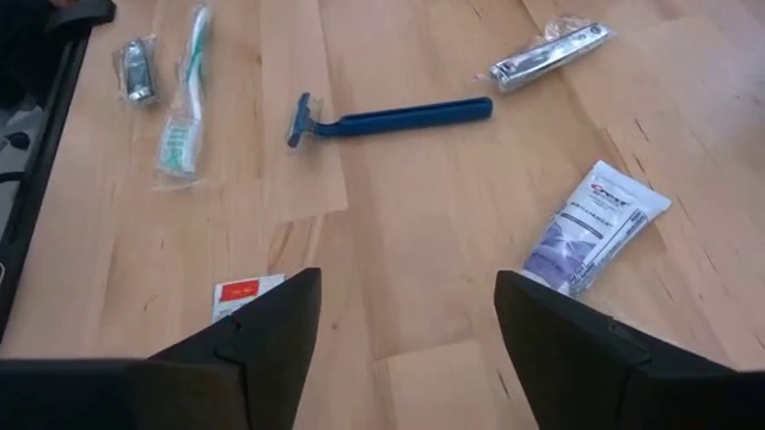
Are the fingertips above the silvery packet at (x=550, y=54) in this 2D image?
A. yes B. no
B.

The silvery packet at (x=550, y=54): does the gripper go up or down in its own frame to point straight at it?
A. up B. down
A.

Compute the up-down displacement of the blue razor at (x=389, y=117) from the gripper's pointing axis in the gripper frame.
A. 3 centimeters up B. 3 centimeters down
A.

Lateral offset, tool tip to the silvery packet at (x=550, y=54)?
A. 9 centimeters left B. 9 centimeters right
B.

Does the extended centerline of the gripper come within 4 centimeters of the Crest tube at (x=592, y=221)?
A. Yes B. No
B.

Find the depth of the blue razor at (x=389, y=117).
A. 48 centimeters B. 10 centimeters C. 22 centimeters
C.

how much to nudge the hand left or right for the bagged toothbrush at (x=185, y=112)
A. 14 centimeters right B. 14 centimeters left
B.

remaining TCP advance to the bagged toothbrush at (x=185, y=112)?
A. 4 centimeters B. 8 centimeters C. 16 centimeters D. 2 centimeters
C.

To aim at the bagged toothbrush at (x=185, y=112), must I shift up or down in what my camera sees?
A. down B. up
B.

